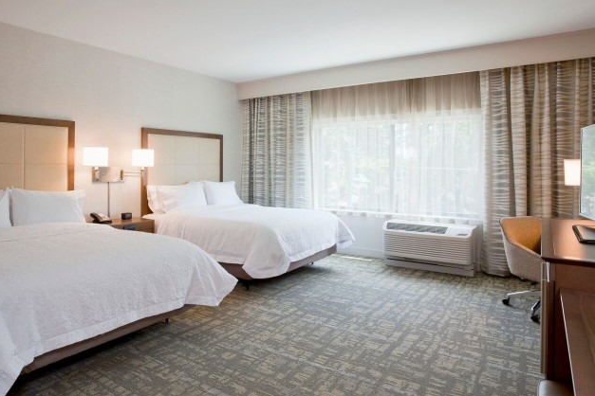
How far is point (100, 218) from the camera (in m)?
4.809
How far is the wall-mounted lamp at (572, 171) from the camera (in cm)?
413.7
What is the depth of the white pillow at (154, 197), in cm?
553.1
